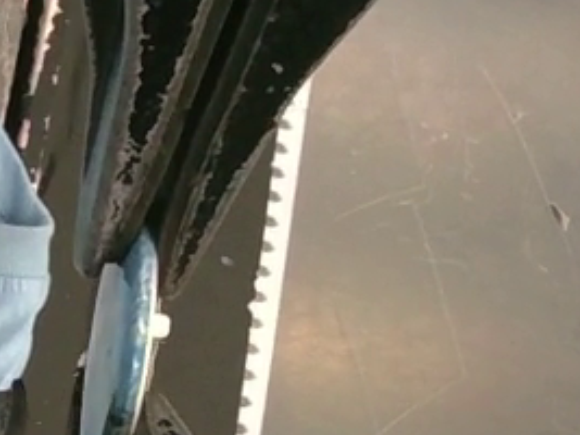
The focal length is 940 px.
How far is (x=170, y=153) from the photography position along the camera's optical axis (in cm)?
11.1

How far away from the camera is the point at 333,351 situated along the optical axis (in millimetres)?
416

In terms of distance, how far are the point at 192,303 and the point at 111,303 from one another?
25.0 centimetres

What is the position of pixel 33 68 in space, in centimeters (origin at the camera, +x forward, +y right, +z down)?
(34.4, -9.5, -5.6)

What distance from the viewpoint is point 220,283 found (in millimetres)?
382

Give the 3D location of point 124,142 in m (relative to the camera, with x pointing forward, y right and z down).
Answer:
(0.111, -0.020, -0.009)

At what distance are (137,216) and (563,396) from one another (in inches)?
17.15

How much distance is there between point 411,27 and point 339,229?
11.2cm

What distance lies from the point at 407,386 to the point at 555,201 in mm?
145

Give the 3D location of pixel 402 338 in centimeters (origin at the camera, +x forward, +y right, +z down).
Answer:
(44.5, 4.9, 5.6)

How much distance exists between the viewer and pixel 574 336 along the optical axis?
0.526 meters

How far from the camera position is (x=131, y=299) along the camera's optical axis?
0.120 meters

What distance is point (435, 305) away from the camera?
0.461 meters

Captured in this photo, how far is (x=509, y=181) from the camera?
19.95 inches

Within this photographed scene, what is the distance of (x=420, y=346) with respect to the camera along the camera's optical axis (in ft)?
1.479

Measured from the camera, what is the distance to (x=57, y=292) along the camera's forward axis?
335mm
